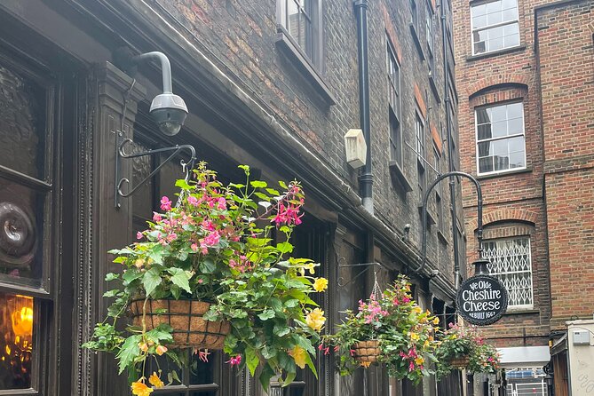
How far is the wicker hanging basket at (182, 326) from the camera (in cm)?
291.6
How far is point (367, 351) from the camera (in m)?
6.406
